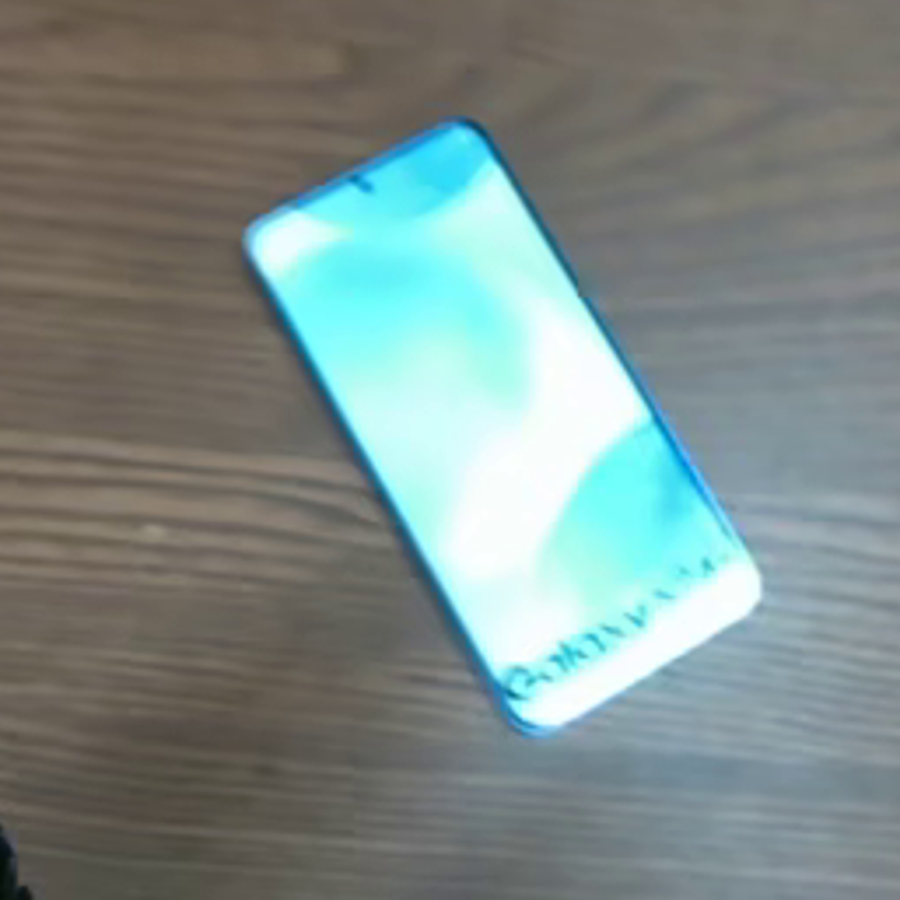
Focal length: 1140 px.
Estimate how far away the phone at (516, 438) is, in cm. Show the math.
Physical size ≈ 15.7 cm
Opposite edges: (362, 164), (647, 671)
Size in pixels = sqrt((647 - 362)^2 + (671 - 164)^2) = 582 px
Depth = focal length * physical size / size in pixels = 1140 * 15.7 / 582 = 30.8 cm
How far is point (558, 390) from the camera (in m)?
0.306
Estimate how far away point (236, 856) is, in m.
0.287
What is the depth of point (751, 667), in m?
0.306
